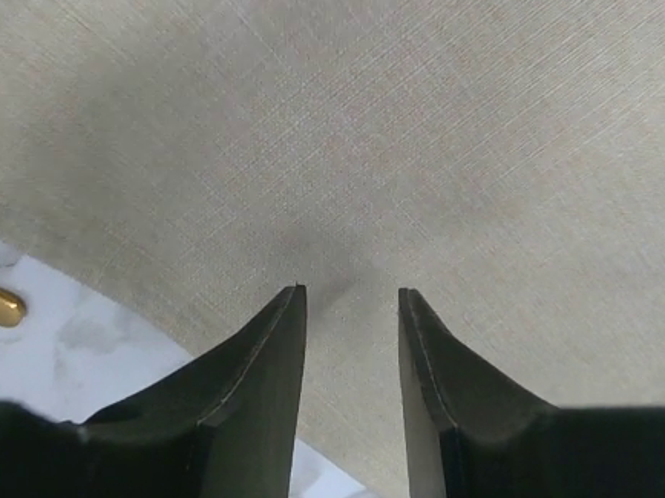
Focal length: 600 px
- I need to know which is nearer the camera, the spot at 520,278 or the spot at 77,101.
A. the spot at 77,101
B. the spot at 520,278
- A
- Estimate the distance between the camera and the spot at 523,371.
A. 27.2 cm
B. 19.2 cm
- B
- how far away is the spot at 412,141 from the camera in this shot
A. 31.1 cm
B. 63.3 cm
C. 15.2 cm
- C
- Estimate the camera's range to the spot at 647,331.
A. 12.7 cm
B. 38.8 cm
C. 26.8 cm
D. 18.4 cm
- D
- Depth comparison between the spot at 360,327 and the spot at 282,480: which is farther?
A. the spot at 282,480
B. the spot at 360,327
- B
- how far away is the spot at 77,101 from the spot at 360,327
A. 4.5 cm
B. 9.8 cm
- B
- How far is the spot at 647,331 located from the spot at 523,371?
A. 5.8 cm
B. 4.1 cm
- B
